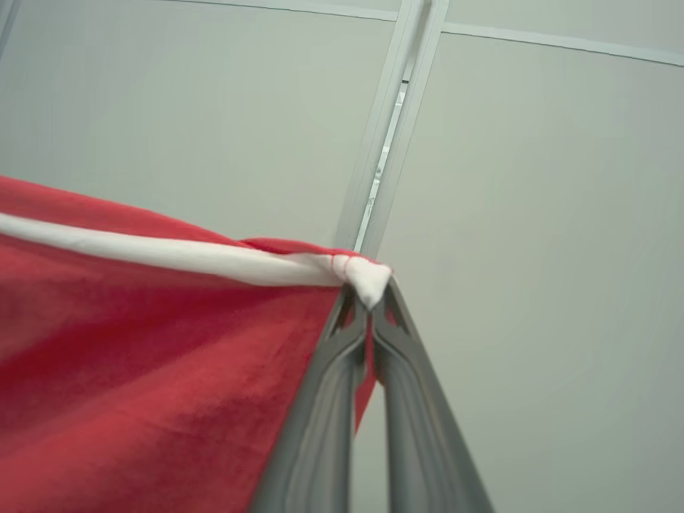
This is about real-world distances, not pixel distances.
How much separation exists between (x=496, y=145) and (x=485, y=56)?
0.147m

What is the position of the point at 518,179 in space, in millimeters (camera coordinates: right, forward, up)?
(262, 509, 115)

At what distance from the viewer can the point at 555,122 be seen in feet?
1.657

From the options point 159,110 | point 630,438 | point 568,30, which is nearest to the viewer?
point 630,438

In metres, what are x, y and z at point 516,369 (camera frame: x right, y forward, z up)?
(0.250, 0.491, -0.162)

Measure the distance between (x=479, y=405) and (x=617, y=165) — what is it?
15.73 inches

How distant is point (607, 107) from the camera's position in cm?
49.0

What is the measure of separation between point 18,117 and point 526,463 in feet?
3.724

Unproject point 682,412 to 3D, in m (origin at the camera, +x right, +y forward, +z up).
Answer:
(0.460, 0.437, -0.211)

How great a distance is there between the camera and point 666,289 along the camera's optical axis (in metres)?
0.452

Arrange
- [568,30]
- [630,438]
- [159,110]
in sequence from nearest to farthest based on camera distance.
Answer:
[630,438] → [568,30] → [159,110]

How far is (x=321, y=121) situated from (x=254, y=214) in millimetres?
193

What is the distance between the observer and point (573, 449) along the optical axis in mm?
467

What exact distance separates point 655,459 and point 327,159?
0.640 meters

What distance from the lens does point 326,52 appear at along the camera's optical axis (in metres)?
0.595

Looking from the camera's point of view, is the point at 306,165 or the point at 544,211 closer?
the point at 544,211

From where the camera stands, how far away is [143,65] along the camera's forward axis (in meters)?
0.680

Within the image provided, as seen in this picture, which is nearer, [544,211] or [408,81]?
[544,211]

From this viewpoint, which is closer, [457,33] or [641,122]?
[641,122]

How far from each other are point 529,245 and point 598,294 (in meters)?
0.115

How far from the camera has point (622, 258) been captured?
46.7 centimetres

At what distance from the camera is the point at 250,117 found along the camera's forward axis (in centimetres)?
61.9

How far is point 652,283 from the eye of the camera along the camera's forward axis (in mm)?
456
